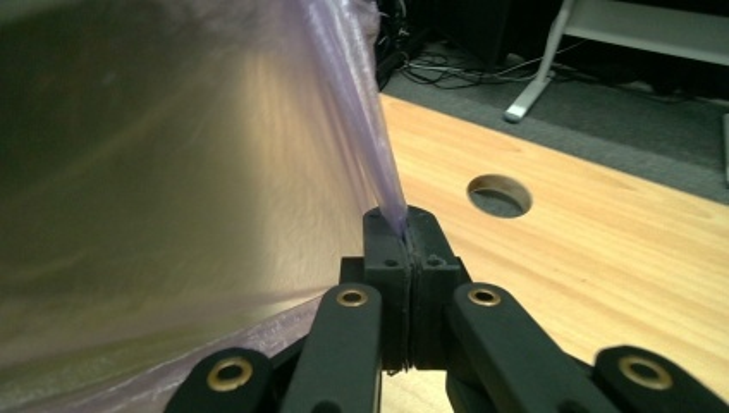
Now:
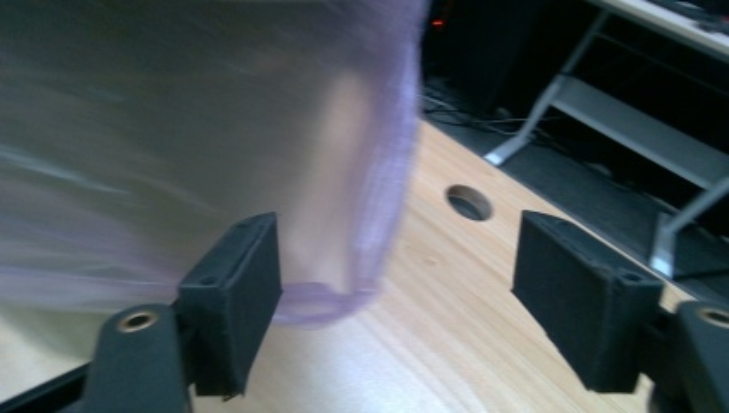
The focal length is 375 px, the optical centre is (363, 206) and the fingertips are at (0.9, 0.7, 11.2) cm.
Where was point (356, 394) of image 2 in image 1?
out of view
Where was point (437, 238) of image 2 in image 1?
[470, 256]
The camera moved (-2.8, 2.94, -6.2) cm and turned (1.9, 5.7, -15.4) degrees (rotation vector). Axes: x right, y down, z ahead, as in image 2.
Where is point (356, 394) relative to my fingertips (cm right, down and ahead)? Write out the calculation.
Same point in image 1: out of view, so can't triangulate
Estimated depth ≈ 21.0 cm
Right of the camera = (x − centre x) × depth ÷ focal length = (356 − 363) × 21.0 ÷ 375 = -0.4 cm
Down from the camera = (y − centre y) × depth ÷ focal length = (394 − 206) × 21.0 ÷ 375 = 10.5 cm
From the fingertips = (right, down, depth) − fingertips = (-0.4, 10.5, 21.0) − (0.9, 0.7, 11.2) = (-1.3, 9.8, 9.8) cm
Between the fingers? no
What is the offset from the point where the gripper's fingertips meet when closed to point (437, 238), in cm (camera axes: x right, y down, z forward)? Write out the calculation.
Same point in image 1: (470, 256)
Lens distortion: small
Without the rotation = (470, 256) rotated by (-1.9, -5.7, 15.4) degrees = (413, 289)
Parallax in y = 289 − 238 = 51 px
Pixels from centre = 289 − 206 = 83 px
Depth = (focal length × move down − pixels from centre × move ahead) ÷ parallax = (375 × 2.94 − 83 × (-6.2)) ÷ 51 = (1102.5 − (-514.6)) ÷ 51 = 1617.1 ÷ 51 = 31.7 cm
Right of the camera = (x − centre x) × depth ÷ focal length = (437 − 363) × 31.7 ÷ 375 = 6.3 cm
Down from the camera = (y − centre y) × depth ÷ focal length = (238 − 206) × 31.7 ÷ 375 = 2.7 cm
From the fingertips = (right, down, depth) − fingertips = (6.3, 2.7, 31.7) − (0.9, 0.7, 11.2) = (5.4, 2.0, 20.5) cm
Between the fingers? no
